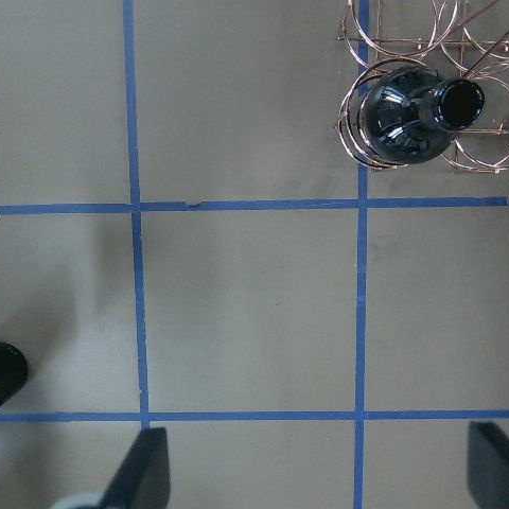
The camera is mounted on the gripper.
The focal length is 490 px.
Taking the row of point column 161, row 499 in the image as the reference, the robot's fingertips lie above it.
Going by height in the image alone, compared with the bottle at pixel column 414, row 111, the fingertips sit lower.
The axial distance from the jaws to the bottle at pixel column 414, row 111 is 18.6 cm.
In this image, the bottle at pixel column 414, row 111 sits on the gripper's right.
